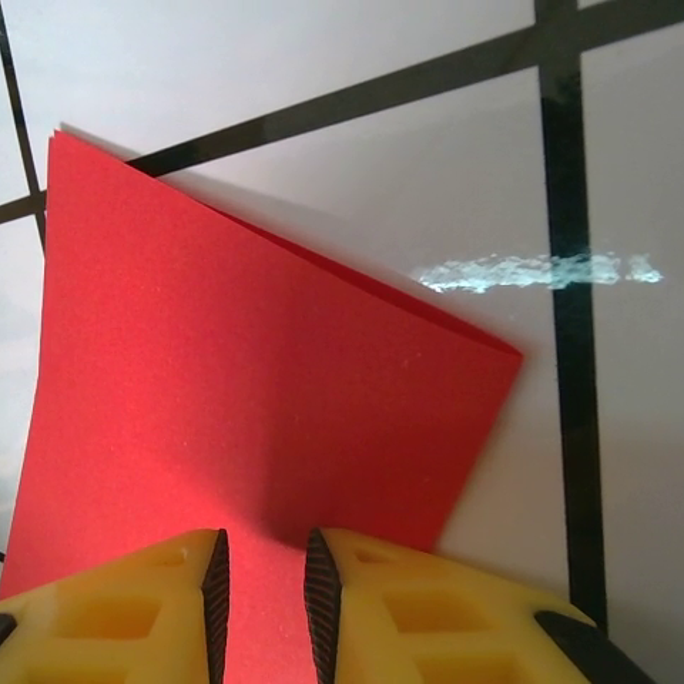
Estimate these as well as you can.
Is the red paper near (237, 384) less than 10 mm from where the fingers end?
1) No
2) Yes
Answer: 1
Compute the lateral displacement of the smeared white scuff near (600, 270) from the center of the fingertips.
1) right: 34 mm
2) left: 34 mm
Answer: 1
